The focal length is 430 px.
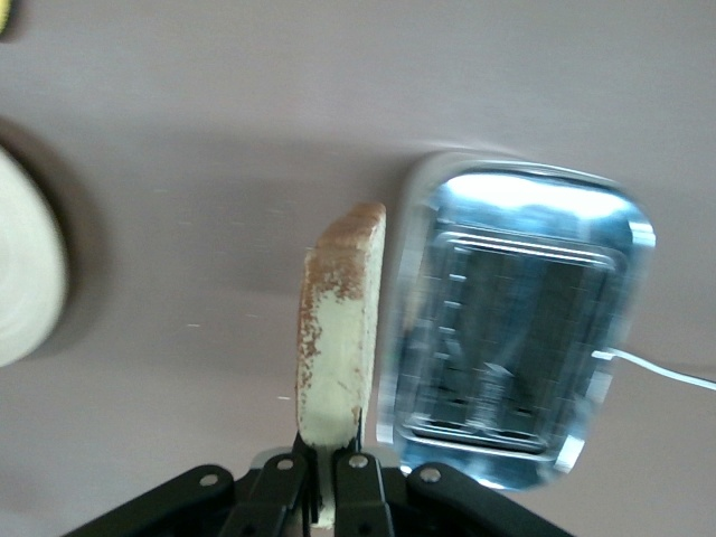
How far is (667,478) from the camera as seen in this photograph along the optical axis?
529 millimetres

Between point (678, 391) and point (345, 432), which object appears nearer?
point (345, 432)

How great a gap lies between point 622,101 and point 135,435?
684mm

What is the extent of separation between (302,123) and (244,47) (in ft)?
0.293

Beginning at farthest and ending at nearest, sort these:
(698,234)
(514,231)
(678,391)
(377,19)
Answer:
1. (678,391)
2. (698,234)
3. (377,19)
4. (514,231)

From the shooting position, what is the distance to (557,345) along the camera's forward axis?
1.013ft

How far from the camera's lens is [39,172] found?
0.469m

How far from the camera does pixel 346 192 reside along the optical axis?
1.482 ft

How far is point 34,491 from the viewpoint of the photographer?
0.609 m

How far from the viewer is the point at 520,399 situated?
1.068ft

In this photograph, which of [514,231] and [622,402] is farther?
[622,402]

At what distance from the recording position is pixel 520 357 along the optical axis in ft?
1.022

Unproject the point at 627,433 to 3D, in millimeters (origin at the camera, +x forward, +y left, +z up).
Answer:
(514, -319, -196)

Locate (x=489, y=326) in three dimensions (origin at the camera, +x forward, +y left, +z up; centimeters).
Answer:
(30.2, -9.0, -3.9)

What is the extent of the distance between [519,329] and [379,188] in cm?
21.3

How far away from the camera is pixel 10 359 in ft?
1.664

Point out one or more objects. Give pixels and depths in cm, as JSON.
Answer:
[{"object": "toast", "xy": [341, 324], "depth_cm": 11.6}]

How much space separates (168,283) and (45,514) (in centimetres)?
42.7
